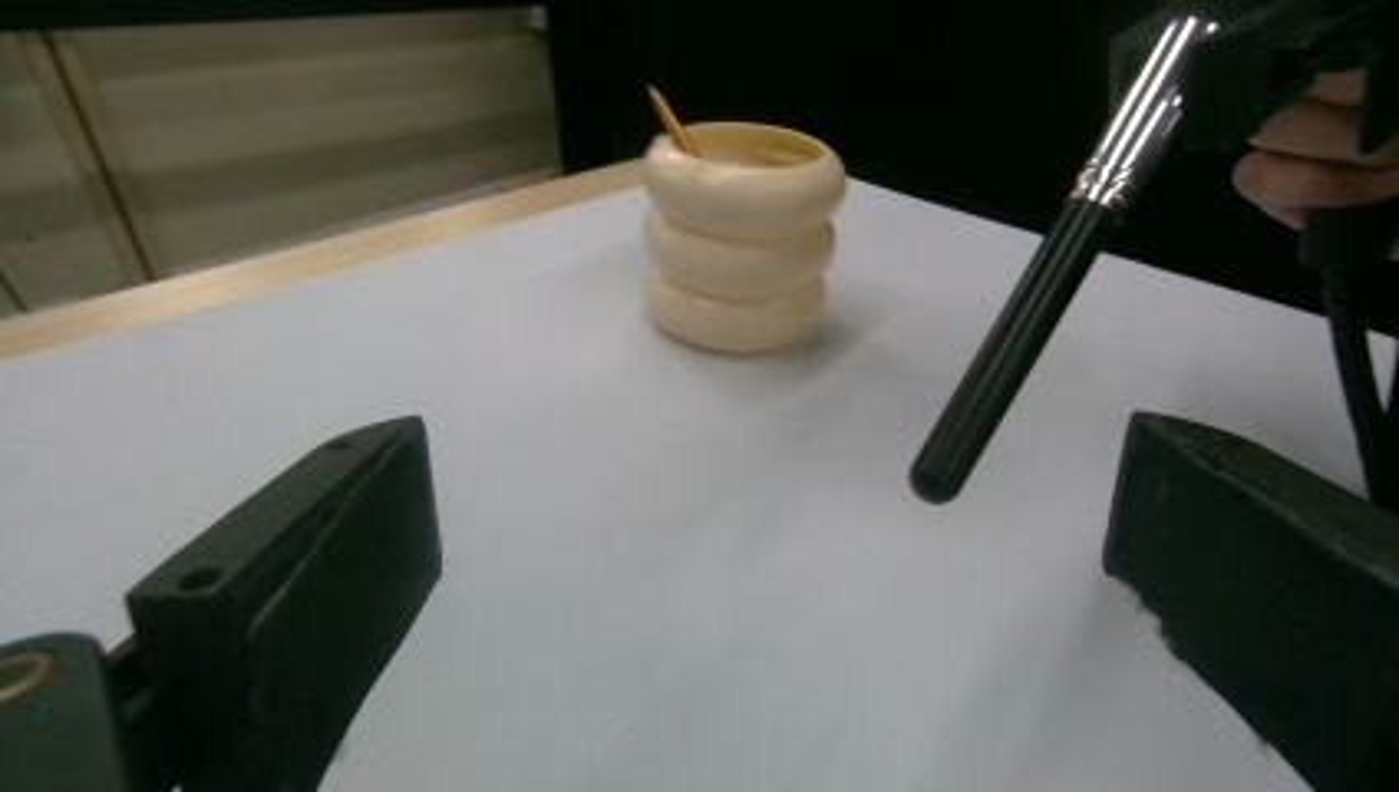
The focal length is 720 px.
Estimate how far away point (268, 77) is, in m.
1.32
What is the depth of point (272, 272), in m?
0.48
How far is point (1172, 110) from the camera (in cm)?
15.6
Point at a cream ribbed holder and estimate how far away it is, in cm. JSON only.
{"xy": [744, 199], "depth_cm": 32.8}
